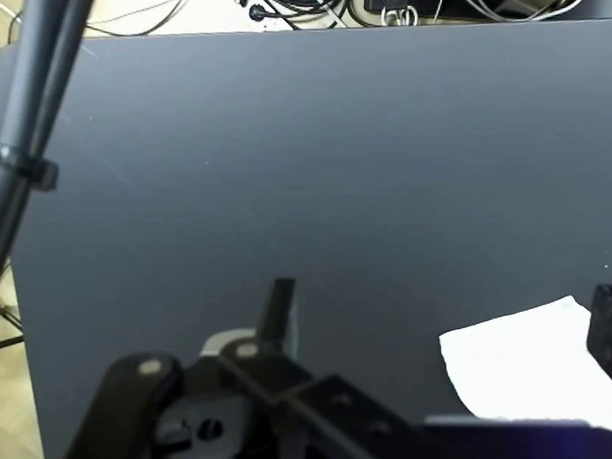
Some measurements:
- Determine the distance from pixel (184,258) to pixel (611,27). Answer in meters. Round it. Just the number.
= 0.43
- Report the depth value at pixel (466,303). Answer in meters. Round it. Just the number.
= 0.51
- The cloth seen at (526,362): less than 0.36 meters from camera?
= No
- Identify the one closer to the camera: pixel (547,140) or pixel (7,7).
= pixel (547,140)
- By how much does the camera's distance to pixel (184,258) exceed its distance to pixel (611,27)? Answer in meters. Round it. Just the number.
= 0.10
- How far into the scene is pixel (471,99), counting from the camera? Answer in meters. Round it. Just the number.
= 0.47
